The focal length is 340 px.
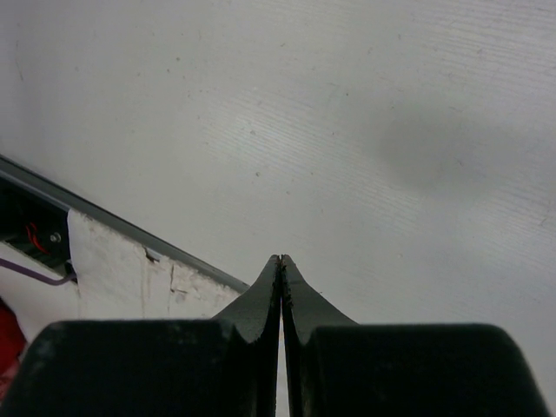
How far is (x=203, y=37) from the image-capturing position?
280mm

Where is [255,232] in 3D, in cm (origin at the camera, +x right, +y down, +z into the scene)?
(-2.7, 1.7, 31.8)

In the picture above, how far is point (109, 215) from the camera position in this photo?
15.74 inches

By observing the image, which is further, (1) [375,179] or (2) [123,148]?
(2) [123,148]

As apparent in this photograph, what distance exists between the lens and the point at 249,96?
27.9cm

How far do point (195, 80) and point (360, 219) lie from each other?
184mm

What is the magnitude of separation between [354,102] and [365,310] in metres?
0.172

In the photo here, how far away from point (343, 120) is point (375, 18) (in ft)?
0.225

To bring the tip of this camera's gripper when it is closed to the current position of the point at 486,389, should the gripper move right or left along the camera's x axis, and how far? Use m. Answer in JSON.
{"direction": "right", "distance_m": 0.019}

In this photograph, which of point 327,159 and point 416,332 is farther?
point 327,159

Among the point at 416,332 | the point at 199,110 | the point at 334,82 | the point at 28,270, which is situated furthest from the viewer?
the point at 28,270

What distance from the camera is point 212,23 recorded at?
27.2 centimetres

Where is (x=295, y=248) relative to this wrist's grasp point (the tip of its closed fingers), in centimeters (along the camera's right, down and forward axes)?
(1.1, 1.2, 15.5)

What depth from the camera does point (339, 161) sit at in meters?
0.264

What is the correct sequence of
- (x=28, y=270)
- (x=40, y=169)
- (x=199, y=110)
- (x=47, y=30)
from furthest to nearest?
(x=28, y=270) → (x=40, y=169) → (x=47, y=30) → (x=199, y=110)

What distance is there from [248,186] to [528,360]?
258 mm

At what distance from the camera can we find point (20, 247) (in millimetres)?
477

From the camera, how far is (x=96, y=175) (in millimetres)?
387

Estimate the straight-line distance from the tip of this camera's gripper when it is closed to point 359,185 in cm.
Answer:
13.4

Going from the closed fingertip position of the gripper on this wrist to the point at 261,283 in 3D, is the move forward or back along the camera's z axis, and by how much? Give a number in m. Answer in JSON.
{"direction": "back", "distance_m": 0.038}

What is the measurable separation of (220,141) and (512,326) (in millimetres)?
274

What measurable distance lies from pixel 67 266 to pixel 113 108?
0.244 meters

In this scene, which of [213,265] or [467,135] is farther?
[213,265]

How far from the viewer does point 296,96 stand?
0.262m

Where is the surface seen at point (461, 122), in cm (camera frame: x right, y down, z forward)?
(11.6, -6.0, 22.2)

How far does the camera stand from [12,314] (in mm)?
570

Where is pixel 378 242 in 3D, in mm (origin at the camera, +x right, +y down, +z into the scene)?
(74, 23, 271)
